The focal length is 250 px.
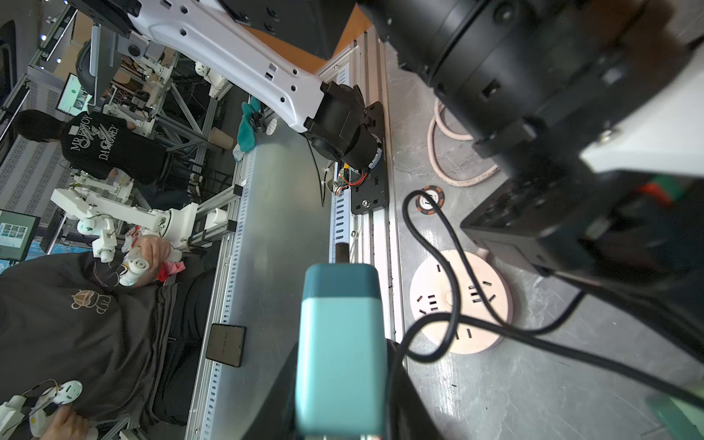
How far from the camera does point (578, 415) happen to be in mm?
207

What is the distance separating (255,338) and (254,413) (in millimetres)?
118

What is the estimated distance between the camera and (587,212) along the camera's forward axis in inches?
2.53

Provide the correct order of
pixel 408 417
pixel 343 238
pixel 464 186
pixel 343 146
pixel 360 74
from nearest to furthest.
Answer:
pixel 408 417, pixel 464 186, pixel 343 146, pixel 343 238, pixel 360 74

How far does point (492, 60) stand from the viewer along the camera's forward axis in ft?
0.267

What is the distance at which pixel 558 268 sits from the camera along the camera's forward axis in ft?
0.231

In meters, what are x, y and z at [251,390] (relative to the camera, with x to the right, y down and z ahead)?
(-0.179, 0.316, 0.476)

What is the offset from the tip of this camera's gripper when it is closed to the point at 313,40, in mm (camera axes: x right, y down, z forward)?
(-14, -122, 13)

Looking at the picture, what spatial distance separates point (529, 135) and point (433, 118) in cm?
31.5

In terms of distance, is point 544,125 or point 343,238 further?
point 343,238

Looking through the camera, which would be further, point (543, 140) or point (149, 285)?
point (149, 285)

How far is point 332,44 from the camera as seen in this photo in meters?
0.114

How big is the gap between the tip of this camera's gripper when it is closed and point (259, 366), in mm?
475

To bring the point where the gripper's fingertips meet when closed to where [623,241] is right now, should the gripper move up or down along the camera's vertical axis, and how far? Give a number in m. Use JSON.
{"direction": "up", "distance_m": 0.044}

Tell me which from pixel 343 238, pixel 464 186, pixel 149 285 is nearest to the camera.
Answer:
pixel 464 186

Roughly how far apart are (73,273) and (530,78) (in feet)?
3.125

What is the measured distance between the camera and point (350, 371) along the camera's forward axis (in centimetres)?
6.7

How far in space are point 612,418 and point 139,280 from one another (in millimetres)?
953

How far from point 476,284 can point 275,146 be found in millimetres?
594

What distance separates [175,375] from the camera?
710 mm

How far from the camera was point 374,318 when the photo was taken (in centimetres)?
7.5

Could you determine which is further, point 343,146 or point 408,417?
point 343,146

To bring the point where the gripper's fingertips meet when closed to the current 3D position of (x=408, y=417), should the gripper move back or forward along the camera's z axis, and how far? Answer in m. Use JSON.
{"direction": "back", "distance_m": 0.033}

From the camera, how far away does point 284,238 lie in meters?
0.544

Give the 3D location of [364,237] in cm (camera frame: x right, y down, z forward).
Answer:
(3.3, 3.5, 40.2)

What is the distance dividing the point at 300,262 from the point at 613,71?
1.521ft

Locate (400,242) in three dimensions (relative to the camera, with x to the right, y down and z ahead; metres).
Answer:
(0.082, 0.038, 0.358)
